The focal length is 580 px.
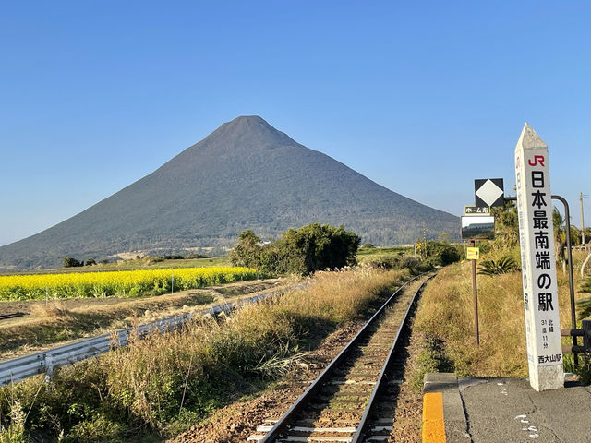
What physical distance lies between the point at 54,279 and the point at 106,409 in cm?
2631

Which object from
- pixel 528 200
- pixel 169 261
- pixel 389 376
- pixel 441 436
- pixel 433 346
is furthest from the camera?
pixel 169 261

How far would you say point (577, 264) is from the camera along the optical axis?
2312 centimetres

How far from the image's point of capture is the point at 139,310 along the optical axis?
2041 centimetres

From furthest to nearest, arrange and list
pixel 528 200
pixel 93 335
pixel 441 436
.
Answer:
1. pixel 93 335
2. pixel 528 200
3. pixel 441 436

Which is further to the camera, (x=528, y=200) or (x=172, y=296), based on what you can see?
(x=172, y=296)

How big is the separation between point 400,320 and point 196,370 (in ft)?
30.6

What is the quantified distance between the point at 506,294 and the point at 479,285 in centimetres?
368

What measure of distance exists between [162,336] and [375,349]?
5.07 meters

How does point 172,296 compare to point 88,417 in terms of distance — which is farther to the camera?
point 172,296

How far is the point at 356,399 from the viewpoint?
8.19 metres

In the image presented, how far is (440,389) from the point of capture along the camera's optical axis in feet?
24.6

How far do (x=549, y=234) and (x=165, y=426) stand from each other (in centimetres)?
535

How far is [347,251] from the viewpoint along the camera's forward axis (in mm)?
42844

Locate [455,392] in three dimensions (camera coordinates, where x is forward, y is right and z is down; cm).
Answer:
(725, 201, 215)

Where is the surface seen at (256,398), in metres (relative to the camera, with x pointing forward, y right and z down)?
(8.63, -0.59, 2.64)

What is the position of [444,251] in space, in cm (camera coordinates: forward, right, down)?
(7481, 1931, 389)

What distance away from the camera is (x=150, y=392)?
7.80 m

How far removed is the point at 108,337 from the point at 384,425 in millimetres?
4703

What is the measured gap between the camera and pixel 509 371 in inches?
352

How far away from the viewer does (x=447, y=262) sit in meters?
73.8

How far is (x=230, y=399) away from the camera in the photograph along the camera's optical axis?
8688mm

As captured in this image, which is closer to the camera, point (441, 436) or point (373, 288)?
point (441, 436)
